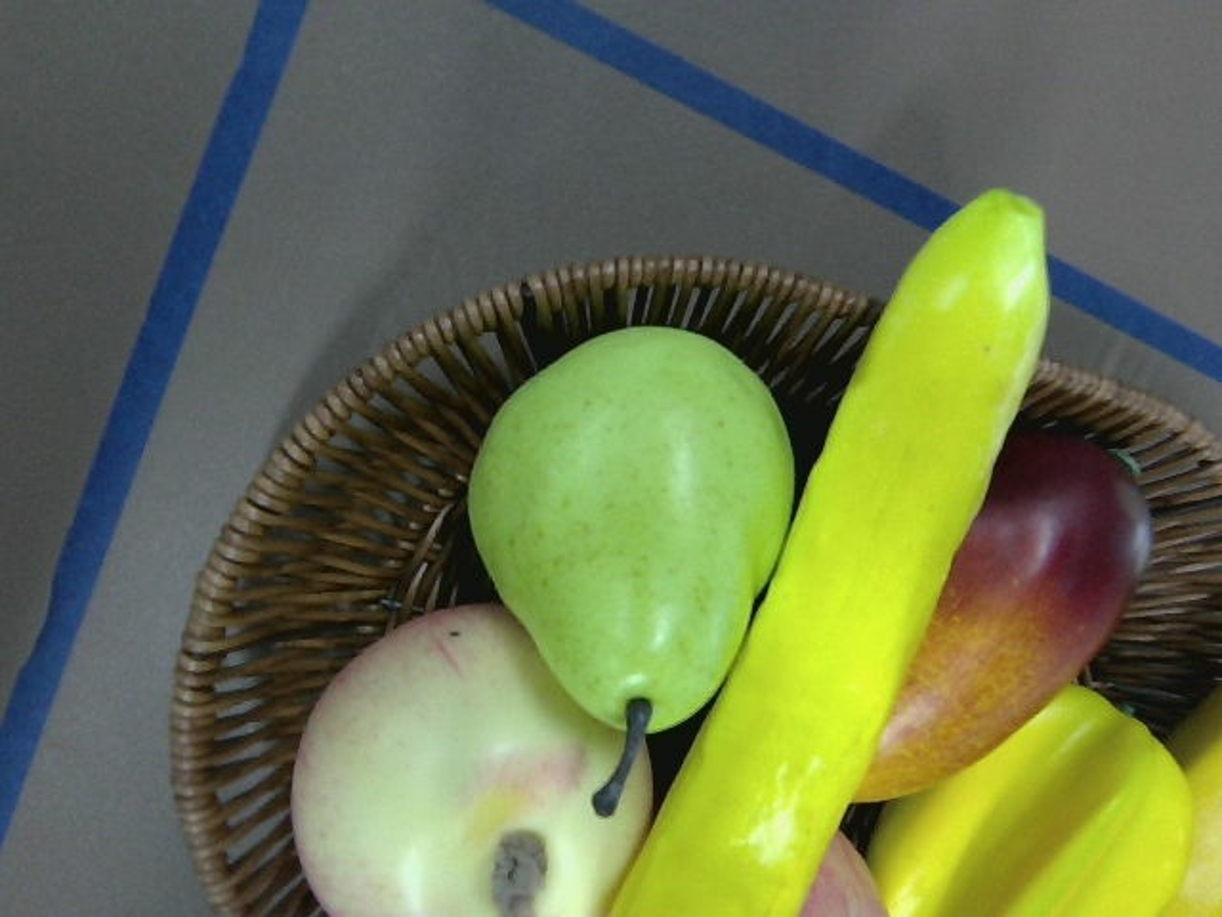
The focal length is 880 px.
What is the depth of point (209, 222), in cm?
21.4
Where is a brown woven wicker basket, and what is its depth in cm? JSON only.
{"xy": [346, 539], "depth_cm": 21.4}
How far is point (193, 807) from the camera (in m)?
0.20
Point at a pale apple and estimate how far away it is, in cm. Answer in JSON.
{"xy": [447, 772], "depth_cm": 17.5}
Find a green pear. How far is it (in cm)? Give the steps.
Location: (634, 469)
Edges: (555, 673), (700, 336)
Span in the image = sqrt((700 - 555)^2 + (673 - 336)^2) = 367 px
Real span ≈ 7.6 cm
Distance from the camera = focal length * real span / span in the image = 880 * 7.6 / 367 = 18.2 cm
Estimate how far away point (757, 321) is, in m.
0.21
